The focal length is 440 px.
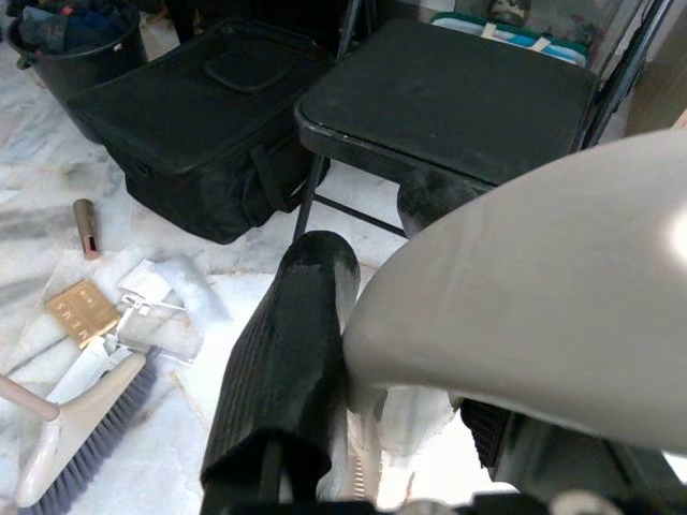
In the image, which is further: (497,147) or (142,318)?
(142,318)

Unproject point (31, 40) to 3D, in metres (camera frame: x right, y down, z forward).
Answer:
(-0.678, -0.463, 0.951)

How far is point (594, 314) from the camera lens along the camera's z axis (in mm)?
63

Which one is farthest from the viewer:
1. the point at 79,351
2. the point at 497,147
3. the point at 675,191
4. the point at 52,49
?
the point at 52,49

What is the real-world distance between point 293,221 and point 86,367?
486 millimetres

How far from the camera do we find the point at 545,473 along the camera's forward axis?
0.264 feet

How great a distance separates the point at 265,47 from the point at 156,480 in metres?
0.873

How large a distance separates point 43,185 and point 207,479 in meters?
1.207

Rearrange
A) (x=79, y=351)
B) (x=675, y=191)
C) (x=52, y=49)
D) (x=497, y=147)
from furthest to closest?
1. (x=52, y=49)
2. (x=79, y=351)
3. (x=497, y=147)
4. (x=675, y=191)

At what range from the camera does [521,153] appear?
53.0cm

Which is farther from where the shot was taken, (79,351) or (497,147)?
(79,351)

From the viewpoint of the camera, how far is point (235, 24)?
1.037 m

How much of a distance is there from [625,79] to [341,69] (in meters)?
0.375

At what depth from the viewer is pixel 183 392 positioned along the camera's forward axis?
0.747m

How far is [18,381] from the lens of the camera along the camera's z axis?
764 mm

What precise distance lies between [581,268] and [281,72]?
94.3 cm

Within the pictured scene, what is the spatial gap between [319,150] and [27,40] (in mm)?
832

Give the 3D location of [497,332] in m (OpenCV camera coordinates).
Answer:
(0.024, 0.012, 0.068)

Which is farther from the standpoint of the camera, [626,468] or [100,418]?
[100,418]

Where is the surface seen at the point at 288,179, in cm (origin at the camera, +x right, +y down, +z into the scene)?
(-11.9, -15.8, 95.1)

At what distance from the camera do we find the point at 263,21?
1.014m

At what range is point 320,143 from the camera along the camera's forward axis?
55.8cm

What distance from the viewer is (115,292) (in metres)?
0.869
